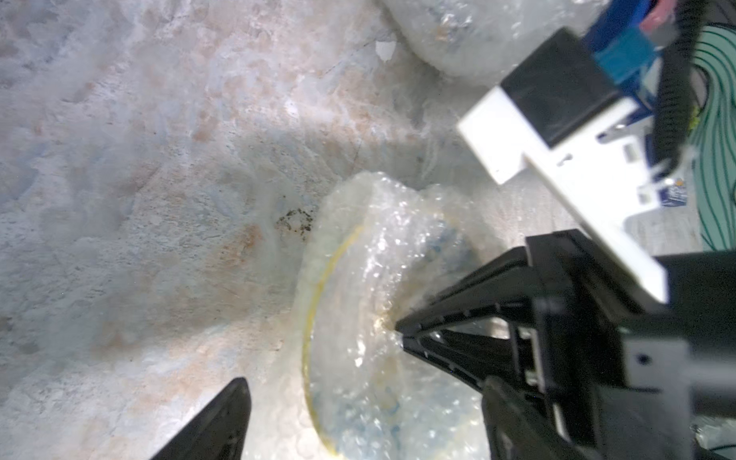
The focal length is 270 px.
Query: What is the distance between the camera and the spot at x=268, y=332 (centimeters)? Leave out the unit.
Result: 15.8
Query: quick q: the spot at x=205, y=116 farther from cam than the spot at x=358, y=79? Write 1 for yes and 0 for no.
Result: 0
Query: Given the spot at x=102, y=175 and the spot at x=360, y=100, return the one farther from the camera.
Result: spot at x=360, y=100
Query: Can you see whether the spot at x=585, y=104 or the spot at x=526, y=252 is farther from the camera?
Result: spot at x=526, y=252
